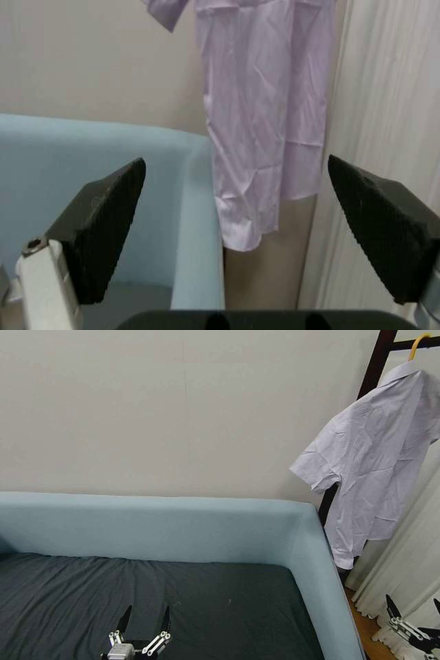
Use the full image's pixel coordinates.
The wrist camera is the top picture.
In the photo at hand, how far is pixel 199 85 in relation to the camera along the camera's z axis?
2.605 feet
